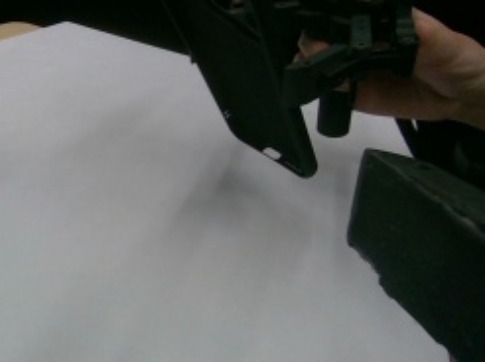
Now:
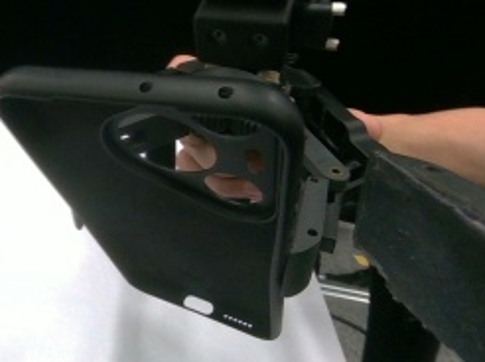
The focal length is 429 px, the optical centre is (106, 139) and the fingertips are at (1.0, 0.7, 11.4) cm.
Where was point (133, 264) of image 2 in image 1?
[237, 117]
